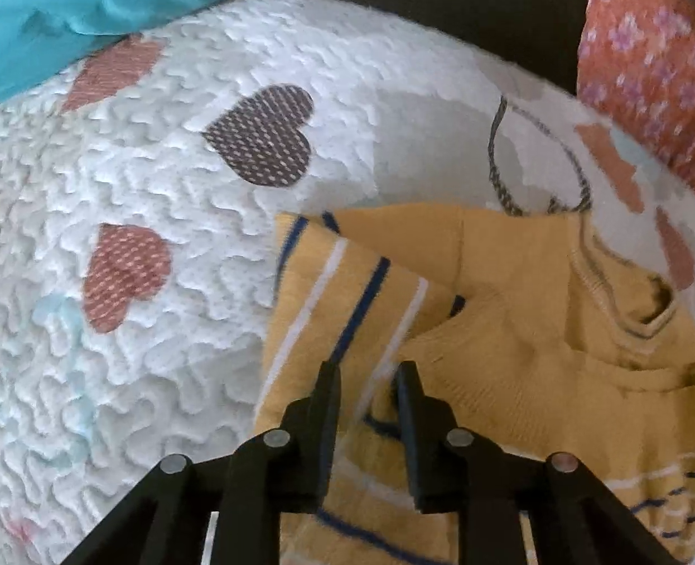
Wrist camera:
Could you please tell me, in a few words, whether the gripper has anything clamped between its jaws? Nothing, the jaws are open
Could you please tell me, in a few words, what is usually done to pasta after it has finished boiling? It is drained
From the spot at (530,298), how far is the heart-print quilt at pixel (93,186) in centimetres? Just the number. 26.4
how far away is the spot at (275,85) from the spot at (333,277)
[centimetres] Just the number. 14.7
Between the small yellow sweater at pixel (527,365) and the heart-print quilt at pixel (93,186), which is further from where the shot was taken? heart-print quilt
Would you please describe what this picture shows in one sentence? A black two-fingered gripper is positioned over a yellow garment with navy and white stripes, lying on a white quilted cover printed with hearts, with teal and reddish floral fabric at the edges.
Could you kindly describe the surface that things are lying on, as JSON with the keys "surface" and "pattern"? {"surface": "white quilted fabric", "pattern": "hearts"}
